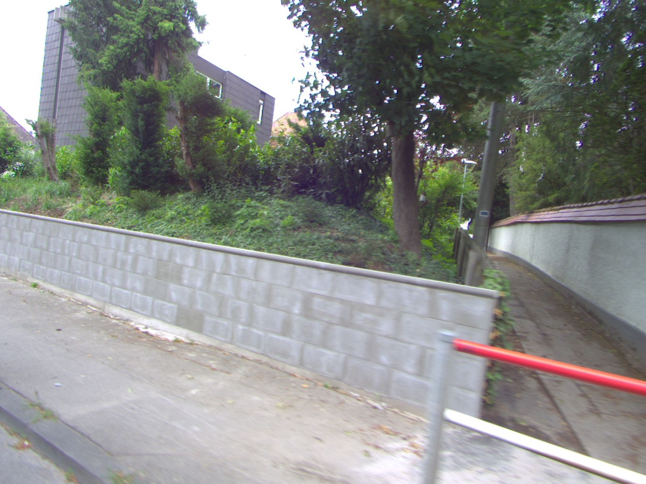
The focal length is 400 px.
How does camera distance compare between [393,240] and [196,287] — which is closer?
[196,287]

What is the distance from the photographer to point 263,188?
9.46 m

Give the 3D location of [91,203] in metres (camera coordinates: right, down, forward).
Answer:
(-5.82, -0.94, 10.11)

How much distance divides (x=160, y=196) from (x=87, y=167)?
2.84m

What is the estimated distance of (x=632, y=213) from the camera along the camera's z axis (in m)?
5.91

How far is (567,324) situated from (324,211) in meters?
4.78

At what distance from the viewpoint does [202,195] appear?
9.43m

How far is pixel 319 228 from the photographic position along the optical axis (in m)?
7.41

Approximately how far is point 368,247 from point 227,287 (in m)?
2.37

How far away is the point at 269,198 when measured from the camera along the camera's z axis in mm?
9110

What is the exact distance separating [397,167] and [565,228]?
5180 mm

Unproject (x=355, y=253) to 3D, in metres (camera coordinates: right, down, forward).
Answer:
(0.51, 0.17, 6.31)

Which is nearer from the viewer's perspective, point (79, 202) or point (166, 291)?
point (166, 291)

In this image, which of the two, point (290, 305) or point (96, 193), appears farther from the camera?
point (96, 193)

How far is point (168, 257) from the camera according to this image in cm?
529

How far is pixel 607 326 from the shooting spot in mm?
6422

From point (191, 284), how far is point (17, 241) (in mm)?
4937

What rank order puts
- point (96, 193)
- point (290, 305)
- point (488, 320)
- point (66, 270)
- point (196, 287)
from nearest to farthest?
1. point (488, 320)
2. point (290, 305)
3. point (196, 287)
4. point (66, 270)
5. point (96, 193)

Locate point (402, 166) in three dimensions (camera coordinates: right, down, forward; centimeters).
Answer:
(152, -138, 765)

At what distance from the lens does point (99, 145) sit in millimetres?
11234

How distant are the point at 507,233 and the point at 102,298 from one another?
20928 millimetres

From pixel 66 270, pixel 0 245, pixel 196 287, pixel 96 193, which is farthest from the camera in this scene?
pixel 96 193

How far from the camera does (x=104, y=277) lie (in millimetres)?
6043
